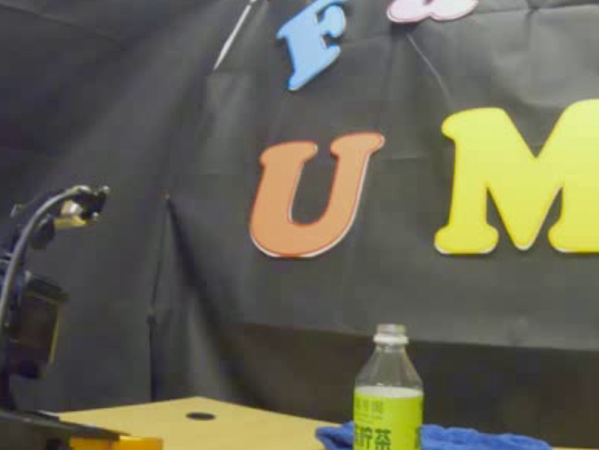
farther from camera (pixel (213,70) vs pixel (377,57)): Pixel (213,70)
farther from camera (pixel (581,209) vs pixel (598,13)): Pixel (598,13)
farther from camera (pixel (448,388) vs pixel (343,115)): Pixel (343,115)
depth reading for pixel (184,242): 50.5 inches
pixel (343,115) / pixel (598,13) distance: 23.8 inches
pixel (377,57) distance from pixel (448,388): 33.5 inches
